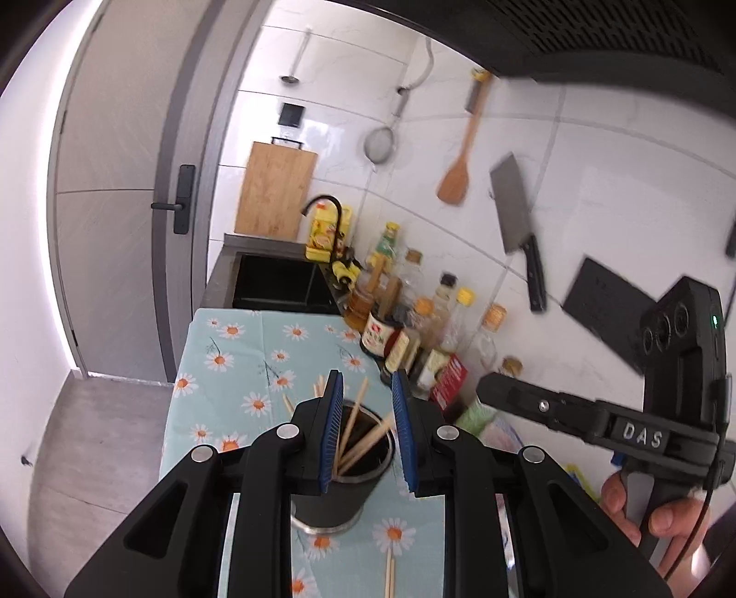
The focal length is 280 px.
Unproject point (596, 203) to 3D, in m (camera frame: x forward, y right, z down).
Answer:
(0.296, 0.331, -0.152)

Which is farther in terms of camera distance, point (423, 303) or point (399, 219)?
point (399, 219)

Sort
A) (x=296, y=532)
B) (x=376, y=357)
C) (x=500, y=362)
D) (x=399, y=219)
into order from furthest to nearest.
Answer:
(x=399, y=219)
(x=376, y=357)
(x=500, y=362)
(x=296, y=532)

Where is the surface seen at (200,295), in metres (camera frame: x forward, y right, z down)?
(1.105, -0.754, -0.056)

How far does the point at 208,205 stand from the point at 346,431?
102.9cm

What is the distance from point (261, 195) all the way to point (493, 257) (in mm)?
859

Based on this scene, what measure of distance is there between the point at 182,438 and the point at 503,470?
0.440m

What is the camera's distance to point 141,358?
113.7cm

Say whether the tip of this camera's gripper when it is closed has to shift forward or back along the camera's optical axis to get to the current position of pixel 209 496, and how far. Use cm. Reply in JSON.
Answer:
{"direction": "back", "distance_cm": 7.8}

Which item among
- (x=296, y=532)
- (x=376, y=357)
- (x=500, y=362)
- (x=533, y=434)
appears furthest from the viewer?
(x=376, y=357)

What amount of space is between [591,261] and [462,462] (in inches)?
15.42

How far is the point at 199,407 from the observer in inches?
15.27

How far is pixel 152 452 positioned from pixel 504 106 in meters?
1.792

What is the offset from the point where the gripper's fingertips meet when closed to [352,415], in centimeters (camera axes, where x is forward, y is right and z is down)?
(16.6, -1.9, 8.4)

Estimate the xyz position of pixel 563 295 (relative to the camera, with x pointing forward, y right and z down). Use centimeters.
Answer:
(35.8, 29.2, -1.9)

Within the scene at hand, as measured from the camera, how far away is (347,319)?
76.1cm

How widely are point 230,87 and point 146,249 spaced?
0.735 metres

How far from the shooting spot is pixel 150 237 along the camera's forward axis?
896mm

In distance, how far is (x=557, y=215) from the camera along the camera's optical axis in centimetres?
36.3

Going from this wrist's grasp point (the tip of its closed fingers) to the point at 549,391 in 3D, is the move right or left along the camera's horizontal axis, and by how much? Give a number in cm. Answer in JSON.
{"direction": "right", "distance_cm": 9.1}

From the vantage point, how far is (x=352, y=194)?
110.2 centimetres

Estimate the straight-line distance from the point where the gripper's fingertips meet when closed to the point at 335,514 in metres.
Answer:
0.230

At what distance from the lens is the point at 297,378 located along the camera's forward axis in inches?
20.84

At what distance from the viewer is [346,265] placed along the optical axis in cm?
106.7

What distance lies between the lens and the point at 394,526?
1.016 ft

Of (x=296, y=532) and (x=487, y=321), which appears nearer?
(x=296, y=532)

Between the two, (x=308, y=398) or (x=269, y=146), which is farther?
(x=269, y=146)
